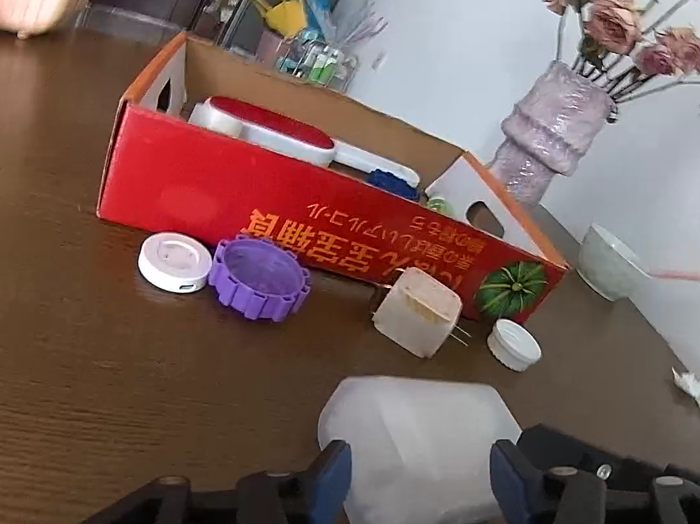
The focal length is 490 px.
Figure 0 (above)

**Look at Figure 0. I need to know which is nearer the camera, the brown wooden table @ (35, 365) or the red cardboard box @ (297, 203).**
the brown wooden table

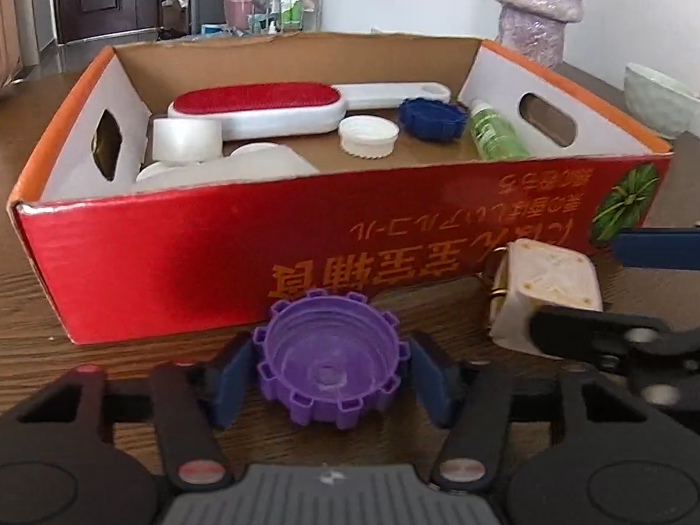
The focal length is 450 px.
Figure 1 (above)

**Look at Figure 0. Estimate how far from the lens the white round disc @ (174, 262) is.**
22.4 cm

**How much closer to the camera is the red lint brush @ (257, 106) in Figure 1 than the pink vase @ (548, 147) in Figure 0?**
37.6 cm

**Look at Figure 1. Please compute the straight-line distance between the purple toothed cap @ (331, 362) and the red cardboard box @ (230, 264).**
4.9 cm

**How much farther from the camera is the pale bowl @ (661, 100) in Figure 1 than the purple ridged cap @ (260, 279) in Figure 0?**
16.7 cm

